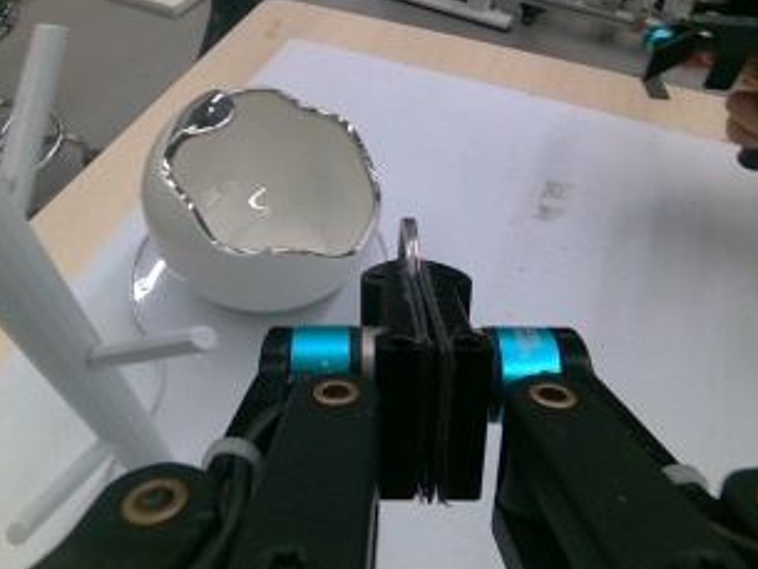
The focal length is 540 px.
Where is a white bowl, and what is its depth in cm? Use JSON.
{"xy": [259, 187], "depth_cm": 34.7}
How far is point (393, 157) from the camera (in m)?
0.448
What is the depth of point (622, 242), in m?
0.403
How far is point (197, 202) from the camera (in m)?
0.320
